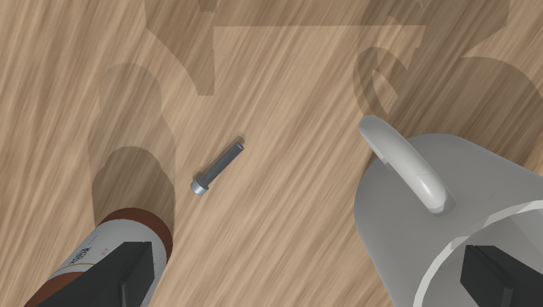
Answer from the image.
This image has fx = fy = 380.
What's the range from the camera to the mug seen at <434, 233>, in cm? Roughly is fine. 13 centimeters
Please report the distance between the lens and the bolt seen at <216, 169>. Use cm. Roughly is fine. 20 centimeters
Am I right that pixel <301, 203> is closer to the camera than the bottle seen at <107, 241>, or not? no
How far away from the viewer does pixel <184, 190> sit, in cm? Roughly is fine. 22 centimeters
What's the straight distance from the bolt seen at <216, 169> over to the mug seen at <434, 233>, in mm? 114 millimeters
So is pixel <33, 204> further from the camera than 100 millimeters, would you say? yes
